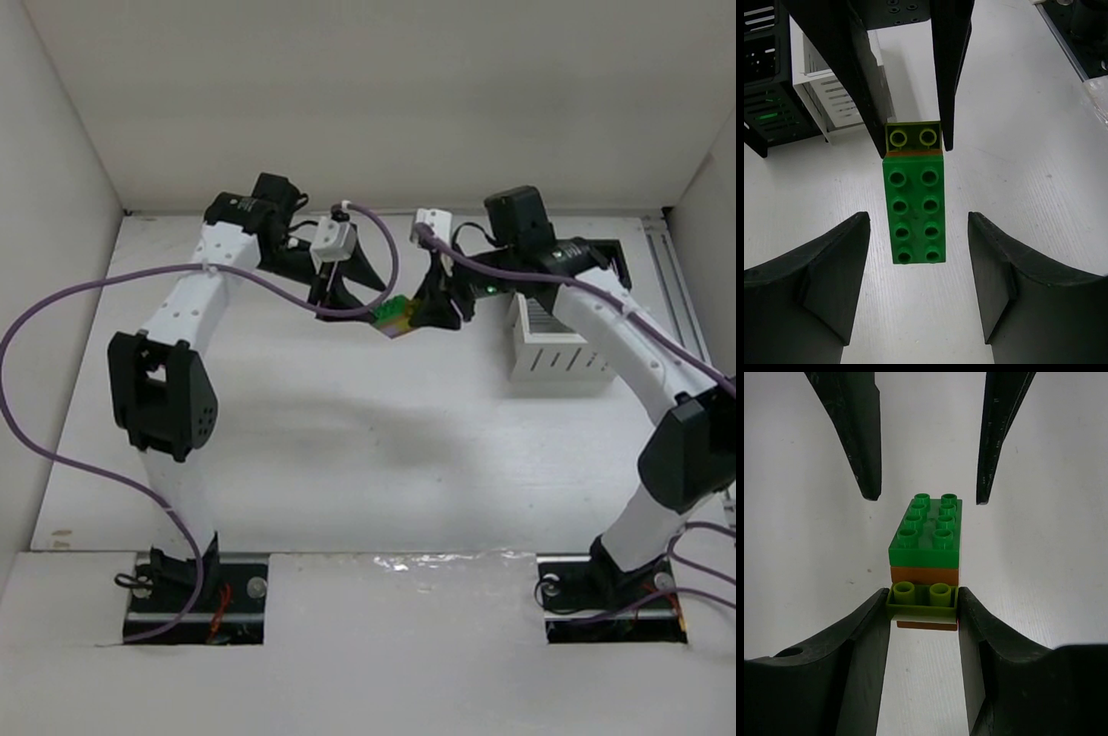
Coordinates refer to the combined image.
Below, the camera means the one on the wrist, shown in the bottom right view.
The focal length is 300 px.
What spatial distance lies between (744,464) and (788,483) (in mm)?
75

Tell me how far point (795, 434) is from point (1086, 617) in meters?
0.459

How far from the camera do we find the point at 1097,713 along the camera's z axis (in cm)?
2.9

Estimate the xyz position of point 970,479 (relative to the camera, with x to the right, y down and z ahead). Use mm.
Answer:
(59, -99, 398)

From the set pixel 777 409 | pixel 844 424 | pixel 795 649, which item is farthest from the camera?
pixel 777 409

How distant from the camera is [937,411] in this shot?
1.384 ft

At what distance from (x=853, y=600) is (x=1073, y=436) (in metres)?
0.364

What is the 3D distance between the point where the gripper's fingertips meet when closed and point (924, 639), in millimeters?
228

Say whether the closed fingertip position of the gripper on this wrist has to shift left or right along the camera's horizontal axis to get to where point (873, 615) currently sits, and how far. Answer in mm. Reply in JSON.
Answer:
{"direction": "left", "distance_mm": 18}

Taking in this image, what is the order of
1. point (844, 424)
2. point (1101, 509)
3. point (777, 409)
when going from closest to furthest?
point (844, 424), point (1101, 509), point (777, 409)

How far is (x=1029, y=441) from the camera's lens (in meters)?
0.402

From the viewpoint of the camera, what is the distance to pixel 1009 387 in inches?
4.14

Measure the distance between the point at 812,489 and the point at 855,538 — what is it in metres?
0.093

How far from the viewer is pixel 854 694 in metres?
0.079

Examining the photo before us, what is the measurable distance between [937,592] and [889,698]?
26.9cm

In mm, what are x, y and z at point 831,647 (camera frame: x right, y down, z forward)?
(-25, 25, 79)

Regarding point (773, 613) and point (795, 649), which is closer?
point (795, 649)

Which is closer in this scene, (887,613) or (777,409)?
(887,613)

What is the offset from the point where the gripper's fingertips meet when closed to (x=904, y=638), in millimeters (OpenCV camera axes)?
(-25, 82, 214)

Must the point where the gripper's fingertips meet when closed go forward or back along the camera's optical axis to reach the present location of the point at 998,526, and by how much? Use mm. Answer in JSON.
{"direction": "forward", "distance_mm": 233}

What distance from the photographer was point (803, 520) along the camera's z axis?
0.405m

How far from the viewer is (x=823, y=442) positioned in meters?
0.426

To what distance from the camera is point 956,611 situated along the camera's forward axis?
0.130m

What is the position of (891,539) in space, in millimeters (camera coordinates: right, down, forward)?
(-44, -19, 390)

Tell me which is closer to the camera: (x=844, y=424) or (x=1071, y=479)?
(x=844, y=424)

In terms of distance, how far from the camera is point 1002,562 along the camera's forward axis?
37.2 centimetres

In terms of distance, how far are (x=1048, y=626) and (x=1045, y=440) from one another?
9.68 inches
